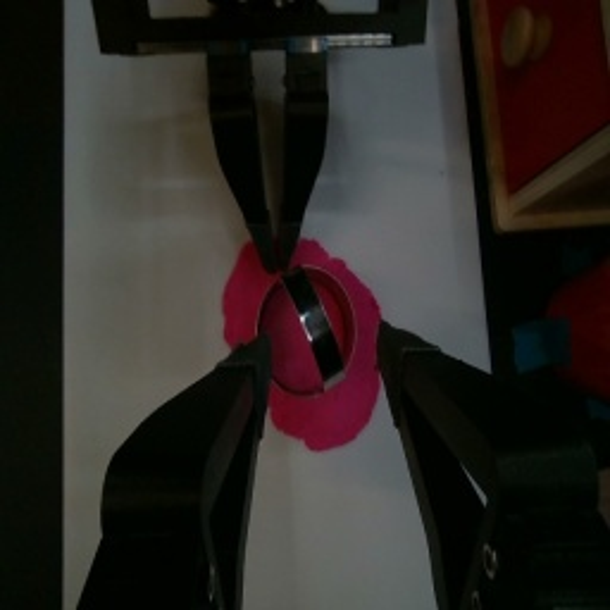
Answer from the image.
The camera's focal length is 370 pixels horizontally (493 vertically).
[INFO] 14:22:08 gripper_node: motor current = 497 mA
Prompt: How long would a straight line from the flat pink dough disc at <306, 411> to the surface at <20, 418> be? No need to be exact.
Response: I'd say 7 inches.

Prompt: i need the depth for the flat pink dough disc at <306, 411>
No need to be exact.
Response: Depth: 9 inches.

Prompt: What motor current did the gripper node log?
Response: The gripper node logged a motor current of 497 mA.

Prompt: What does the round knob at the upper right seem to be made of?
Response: The knob seems to be made of wood.

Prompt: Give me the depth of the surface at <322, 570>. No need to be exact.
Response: Looks like 9 inches.

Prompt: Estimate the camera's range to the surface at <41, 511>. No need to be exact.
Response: About 9 inches.

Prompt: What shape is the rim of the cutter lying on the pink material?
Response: The cutter's rim is round, like a ring.

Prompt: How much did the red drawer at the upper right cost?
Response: I can't tell what the drawer cost from a photo.

